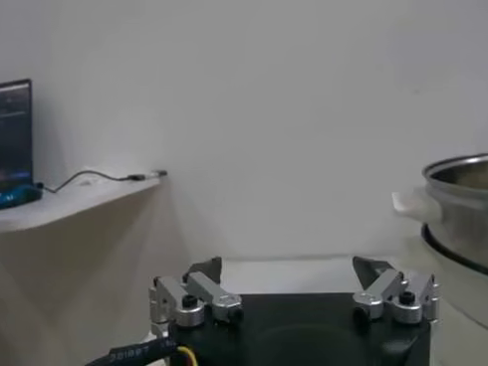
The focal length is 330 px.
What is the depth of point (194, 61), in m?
0.667
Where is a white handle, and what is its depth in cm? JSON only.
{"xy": [414, 204], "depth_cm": 33.6}
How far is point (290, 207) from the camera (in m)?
0.687
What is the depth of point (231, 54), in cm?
65.0
